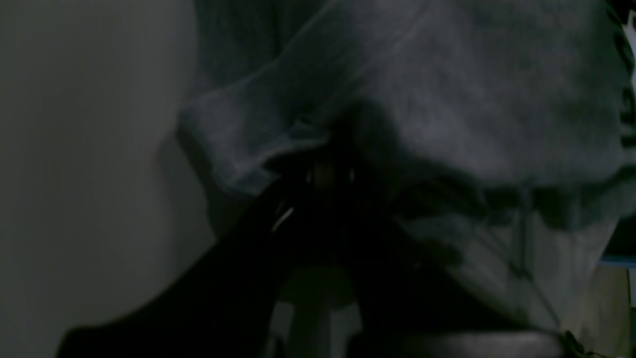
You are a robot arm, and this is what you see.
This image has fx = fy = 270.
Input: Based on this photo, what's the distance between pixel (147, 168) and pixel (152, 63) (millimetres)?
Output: Just about 37 mm.
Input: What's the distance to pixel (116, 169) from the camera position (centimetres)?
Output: Estimated at 8.9 cm.
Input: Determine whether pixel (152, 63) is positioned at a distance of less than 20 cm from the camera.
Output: yes
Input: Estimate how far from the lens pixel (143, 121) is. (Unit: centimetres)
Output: Somewhere near 9.3 cm.
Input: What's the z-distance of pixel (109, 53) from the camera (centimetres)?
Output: Approximately 8.8 cm.
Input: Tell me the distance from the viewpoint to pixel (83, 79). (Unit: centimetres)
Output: Somewhere near 8.5 cm.
